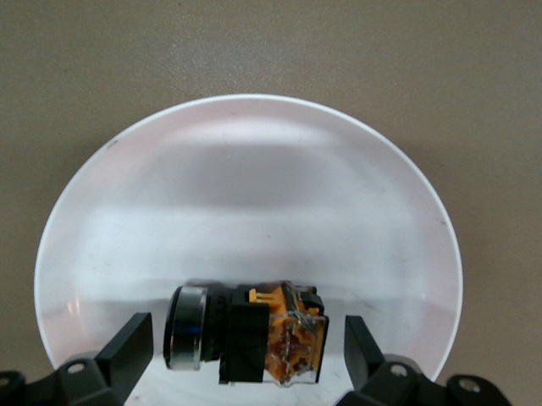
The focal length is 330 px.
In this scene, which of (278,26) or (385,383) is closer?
(385,383)

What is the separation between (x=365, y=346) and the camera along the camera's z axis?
0.121m

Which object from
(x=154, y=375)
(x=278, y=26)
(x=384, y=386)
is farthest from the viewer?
(x=154, y=375)

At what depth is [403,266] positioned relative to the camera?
15.4cm

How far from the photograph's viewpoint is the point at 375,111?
0.472 ft

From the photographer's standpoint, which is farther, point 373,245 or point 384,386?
point 373,245

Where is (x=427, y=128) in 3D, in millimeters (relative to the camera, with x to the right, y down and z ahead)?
(69, -34, 146)

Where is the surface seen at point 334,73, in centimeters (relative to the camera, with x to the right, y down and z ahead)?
(2.6, -5.6, 14.0)

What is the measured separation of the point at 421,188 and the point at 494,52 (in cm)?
6.9

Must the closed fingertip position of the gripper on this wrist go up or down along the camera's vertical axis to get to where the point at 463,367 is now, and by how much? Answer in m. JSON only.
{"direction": "down", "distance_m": 0.029}

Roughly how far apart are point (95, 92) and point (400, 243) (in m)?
0.150

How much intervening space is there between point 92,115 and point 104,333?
0.102 meters

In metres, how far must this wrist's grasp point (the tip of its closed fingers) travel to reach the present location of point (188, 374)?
0.043

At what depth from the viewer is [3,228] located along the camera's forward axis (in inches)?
5.95

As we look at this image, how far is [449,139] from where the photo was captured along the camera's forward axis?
148 mm

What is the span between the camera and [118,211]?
144mm

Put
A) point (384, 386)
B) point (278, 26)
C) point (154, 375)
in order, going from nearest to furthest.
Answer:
point (384, 386) < point (278, 26) < point (154, 375)

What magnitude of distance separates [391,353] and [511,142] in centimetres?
11.1

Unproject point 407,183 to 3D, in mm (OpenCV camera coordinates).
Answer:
(56, -8, 136)

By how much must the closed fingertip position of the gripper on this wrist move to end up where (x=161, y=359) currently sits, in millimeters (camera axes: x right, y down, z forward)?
(-46, 19, 1)

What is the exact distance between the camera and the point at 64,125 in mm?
142

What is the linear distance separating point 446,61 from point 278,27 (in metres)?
0.074

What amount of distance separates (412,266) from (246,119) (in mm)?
101

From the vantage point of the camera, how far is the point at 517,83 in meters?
0.143

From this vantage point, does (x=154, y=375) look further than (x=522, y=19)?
Yes

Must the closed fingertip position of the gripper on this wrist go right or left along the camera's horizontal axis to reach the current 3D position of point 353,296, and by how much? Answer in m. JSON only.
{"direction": "right", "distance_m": 0.050}

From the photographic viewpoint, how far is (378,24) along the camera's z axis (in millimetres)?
136
